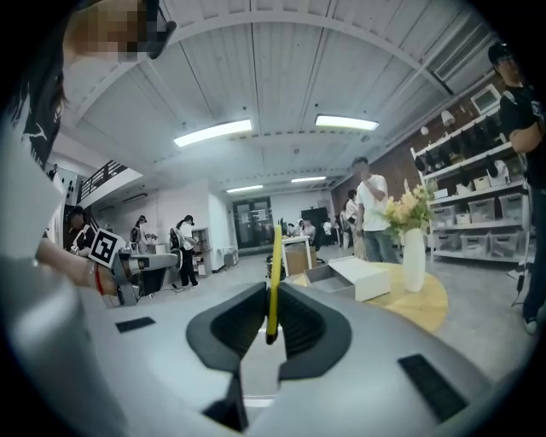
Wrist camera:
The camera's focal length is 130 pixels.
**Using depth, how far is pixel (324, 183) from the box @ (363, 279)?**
5.26 metres

